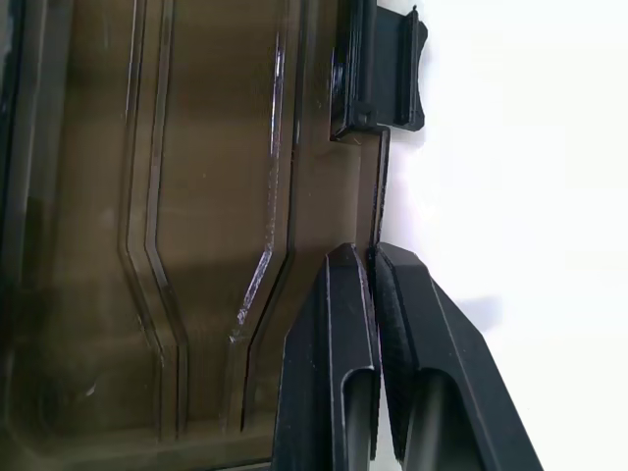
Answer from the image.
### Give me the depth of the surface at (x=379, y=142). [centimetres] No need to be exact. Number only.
10

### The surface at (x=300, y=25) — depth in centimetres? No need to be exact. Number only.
10

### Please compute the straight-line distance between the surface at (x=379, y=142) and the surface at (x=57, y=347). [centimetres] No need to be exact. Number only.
9

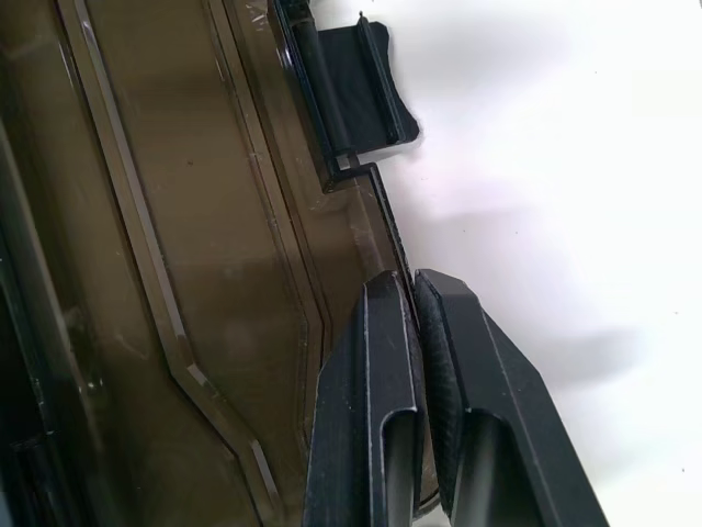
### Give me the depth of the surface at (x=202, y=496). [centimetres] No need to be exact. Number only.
9

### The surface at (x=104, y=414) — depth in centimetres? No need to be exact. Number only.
9

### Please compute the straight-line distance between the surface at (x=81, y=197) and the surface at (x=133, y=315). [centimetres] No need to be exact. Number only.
3

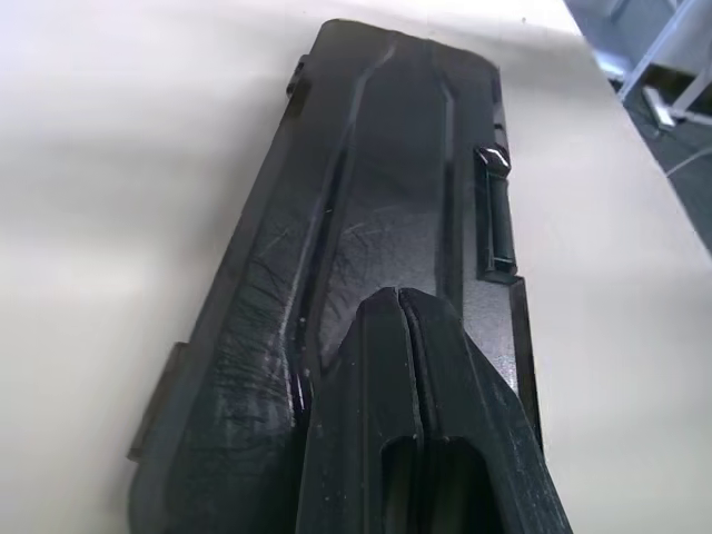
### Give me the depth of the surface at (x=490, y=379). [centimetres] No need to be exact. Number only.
7

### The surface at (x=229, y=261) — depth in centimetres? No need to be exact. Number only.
10

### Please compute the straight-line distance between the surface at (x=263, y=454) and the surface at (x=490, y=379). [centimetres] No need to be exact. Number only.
4

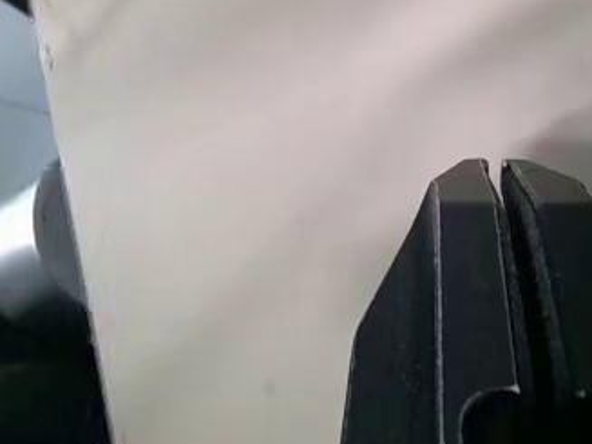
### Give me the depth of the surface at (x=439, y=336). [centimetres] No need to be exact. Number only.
6

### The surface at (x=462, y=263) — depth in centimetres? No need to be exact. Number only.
7

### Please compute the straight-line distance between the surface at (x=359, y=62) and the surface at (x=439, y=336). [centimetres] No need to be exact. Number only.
7

